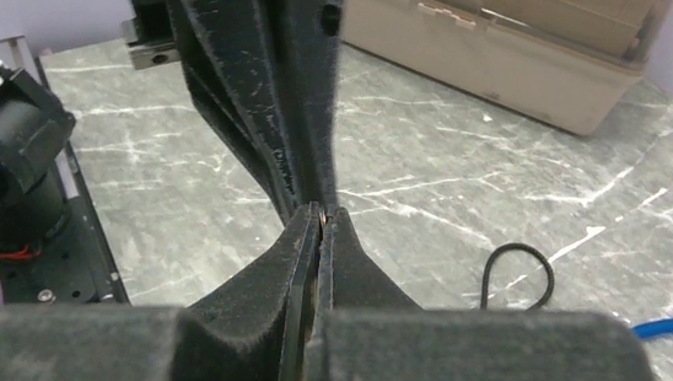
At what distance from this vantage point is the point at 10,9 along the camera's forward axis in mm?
610

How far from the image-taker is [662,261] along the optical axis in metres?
0.520

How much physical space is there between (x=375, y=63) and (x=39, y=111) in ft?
1.356

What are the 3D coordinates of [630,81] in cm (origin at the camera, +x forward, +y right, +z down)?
(54.0, 30.6, -11.3)

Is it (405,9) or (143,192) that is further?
(405,9)

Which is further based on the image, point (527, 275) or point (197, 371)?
point (527, 275)

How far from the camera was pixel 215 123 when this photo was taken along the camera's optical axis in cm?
19.8

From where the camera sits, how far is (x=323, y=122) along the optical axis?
0.532ft

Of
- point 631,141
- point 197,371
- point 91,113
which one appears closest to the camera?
point 197,371

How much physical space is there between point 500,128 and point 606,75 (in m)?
0.127

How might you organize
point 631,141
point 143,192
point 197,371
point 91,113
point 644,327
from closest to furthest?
point 197,371, point 644,327, point 143,192, point 91,113, point 631,141

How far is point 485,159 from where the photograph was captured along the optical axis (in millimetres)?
586

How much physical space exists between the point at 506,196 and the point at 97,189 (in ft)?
1.335

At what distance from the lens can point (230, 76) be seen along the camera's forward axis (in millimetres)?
149

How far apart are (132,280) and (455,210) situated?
0.306 metres

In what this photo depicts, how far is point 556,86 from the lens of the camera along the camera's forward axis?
1.917ft

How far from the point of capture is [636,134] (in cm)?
64.0

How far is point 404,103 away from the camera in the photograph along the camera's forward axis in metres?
0.634

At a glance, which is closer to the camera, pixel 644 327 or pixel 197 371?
pixel 197 371

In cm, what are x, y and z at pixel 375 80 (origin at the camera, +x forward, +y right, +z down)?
(65.7, 4.9, -13.8)

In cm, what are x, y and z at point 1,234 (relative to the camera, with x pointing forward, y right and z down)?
(42.6, -26.5, 3.4)

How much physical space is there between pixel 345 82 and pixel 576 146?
284 millimetres

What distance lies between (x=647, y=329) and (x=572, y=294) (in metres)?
0.064
